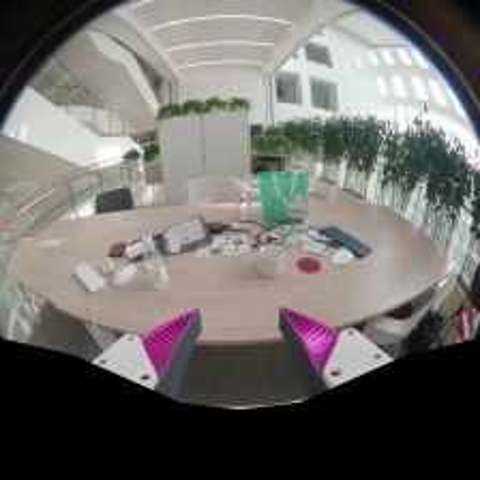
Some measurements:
**Question:** Which way should the dark keyboard near <358, 249> slide to get closer to the centre of the photo, right or left?
1: left
2: right
**Answer:** 1

**Question:** If this picture were projected onto a translucent screen, which side would the dark keyboard near <358, 249> be on for someone watching from behind it: left or right?
1: left
2: right
**Answer:** 1

